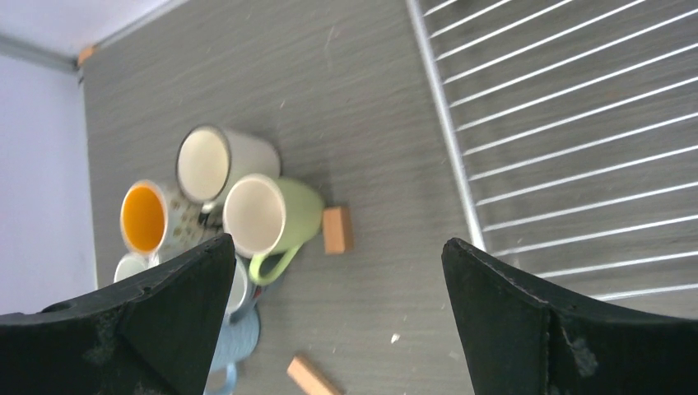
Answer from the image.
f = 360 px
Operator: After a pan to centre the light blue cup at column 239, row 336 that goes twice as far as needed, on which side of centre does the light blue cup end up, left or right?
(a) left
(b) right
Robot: (b) right
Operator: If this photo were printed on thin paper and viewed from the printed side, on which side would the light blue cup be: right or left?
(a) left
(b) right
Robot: (a) left
